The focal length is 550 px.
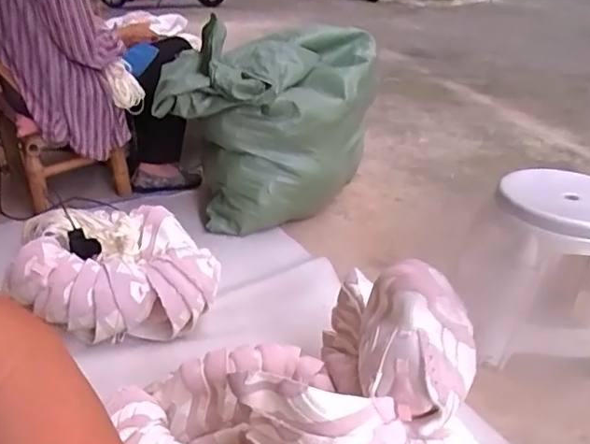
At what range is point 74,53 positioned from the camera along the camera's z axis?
1307 millimetres

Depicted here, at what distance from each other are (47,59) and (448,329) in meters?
1.095

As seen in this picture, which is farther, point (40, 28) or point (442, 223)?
point (442, 223)

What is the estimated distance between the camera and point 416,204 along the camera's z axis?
67.65 inches

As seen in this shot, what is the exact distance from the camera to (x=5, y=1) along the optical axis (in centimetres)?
121.8

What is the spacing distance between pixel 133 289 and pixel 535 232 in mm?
724

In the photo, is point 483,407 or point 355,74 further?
point 355,74

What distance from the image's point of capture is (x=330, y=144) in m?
1.381

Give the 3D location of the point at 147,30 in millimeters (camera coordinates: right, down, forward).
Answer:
(-426, -547, 1567)

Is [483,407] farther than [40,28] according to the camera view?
No

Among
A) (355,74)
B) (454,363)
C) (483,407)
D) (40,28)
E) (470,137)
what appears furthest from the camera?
(470,137)

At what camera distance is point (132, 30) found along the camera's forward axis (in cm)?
156.8

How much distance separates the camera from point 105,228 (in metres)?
1.155

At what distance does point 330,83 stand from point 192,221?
0.509 meters

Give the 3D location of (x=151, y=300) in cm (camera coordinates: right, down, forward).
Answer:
(-27.4, 14.9, 101.3)

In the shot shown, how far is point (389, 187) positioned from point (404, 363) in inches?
46.00

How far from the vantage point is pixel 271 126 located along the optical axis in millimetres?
1334

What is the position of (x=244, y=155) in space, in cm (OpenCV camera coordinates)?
(-13.0, -16.4, 137.5)

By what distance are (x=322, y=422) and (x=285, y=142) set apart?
2.781 feet

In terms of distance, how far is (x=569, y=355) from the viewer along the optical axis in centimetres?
104.3

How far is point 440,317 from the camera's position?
0.749 metres

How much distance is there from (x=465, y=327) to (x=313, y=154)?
28.80 inches

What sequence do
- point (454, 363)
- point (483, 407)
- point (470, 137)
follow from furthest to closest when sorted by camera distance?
point (470, 137)
point (483, 407)
point (454, 363)
